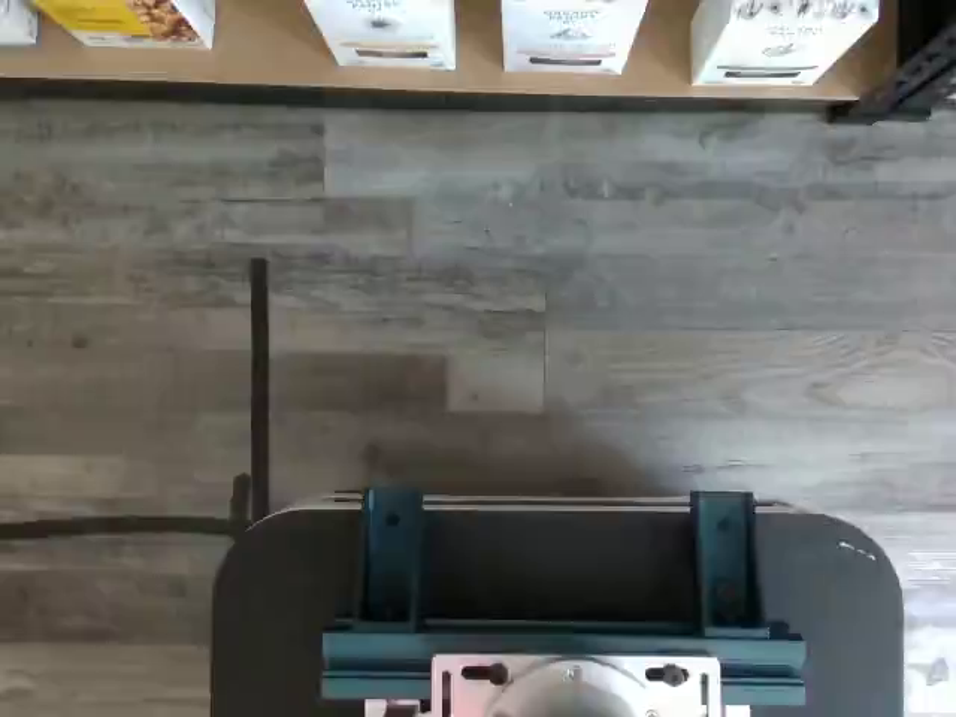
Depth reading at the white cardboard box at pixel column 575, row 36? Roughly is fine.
Looks like 81 cm.
